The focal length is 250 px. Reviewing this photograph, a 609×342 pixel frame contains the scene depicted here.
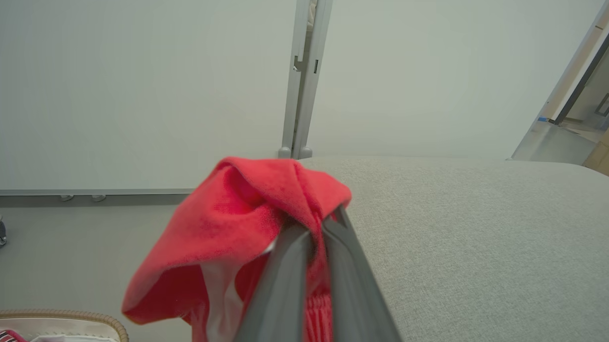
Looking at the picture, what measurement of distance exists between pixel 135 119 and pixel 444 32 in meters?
0.88

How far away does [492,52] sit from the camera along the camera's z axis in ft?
2.42

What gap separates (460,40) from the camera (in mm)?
697

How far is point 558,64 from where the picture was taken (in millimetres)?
805

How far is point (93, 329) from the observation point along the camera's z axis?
385 millimetres

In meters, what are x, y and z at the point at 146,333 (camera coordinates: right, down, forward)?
(-0.320, 0.330, 0.484)

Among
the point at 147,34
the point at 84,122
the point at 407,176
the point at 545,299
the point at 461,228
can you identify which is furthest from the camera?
the point at 84,122

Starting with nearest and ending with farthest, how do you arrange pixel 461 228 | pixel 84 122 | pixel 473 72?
pixel 461 228 < pixel 84 122 < pixel 473 72

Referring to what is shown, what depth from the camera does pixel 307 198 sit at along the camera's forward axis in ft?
0.31

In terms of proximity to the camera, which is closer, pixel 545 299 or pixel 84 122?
pixel 545 299

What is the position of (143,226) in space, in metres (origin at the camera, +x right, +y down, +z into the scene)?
(-0.471, 0.162, 0.712)

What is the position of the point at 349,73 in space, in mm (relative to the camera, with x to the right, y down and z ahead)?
(130, -280, 695)

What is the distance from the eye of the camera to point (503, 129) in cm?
92.1

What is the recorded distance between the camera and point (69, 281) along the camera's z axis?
0.55m

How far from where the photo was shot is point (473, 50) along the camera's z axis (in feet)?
2.37

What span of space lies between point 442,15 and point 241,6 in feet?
1.75

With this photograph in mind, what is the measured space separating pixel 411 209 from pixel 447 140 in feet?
2.18

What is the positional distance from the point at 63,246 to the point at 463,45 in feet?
4.09

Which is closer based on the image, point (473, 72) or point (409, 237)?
point (409, 237)

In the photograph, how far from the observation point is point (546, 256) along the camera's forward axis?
1.043ft

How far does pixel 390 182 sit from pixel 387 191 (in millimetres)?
30

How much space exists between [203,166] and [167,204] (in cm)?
19.6

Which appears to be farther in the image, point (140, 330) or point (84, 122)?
point (84, 122)
